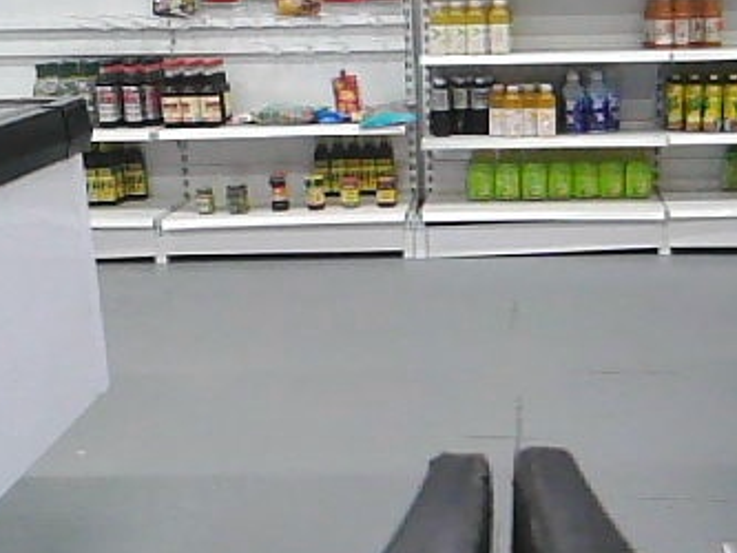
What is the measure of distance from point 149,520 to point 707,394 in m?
1.323

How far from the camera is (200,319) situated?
134.54 inches

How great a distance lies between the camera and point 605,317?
321.4cm

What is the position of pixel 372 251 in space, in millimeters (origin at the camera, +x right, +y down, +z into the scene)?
(14, -93, 3992)

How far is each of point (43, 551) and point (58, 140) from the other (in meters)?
0.804

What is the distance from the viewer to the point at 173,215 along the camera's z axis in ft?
13.463

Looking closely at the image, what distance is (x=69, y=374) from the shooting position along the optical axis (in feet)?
6.043

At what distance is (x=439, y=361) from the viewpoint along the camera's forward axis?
293.7 cm

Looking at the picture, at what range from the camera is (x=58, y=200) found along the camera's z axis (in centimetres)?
179.8

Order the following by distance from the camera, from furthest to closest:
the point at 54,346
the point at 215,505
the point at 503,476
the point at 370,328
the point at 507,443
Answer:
1. the point at 370,328
2. the point at 507,443
3. the point at 215,505
4. the point at 54,346
5. the point at 503,476

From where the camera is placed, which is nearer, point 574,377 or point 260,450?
point 260,450

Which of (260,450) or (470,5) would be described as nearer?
(260,450)

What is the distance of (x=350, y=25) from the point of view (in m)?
4.116

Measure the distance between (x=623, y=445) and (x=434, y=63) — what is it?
1.872 metres

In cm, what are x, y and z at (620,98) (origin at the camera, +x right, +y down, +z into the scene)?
(94.1, -67.1, 402.3)

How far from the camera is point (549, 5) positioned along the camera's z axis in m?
3.995

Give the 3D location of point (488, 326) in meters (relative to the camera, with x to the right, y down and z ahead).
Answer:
(0.347, 0.147, 3.189)

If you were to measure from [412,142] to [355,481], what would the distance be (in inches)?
82.38

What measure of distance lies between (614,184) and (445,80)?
0.729m

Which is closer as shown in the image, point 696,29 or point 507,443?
point 507,443

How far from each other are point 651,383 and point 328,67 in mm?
2025

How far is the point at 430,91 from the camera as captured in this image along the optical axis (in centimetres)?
399.7

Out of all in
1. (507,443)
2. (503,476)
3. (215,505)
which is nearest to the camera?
(503,476)
